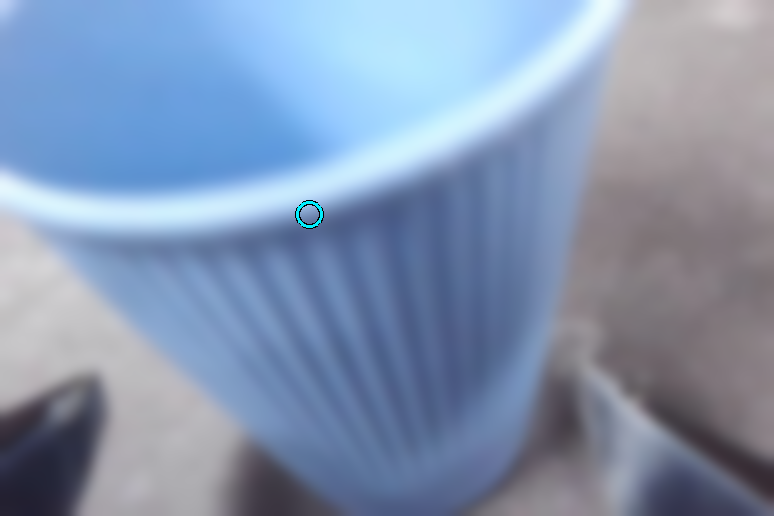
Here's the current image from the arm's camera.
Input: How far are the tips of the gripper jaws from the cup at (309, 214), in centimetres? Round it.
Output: 8 cm
